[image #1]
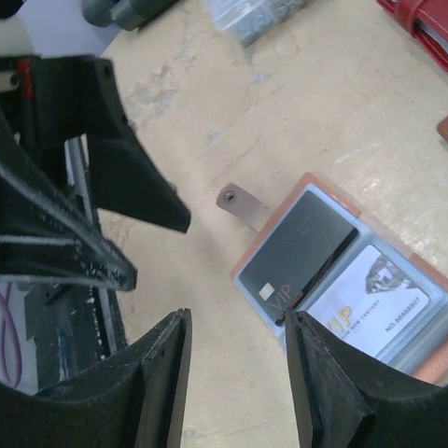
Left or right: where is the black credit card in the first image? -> Right
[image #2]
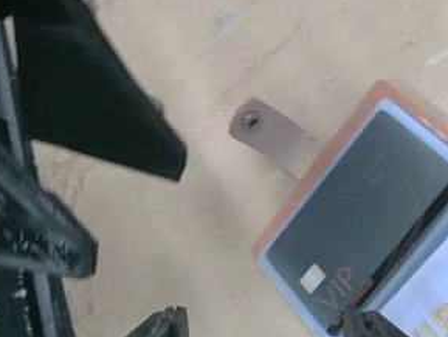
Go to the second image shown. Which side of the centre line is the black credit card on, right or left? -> Right
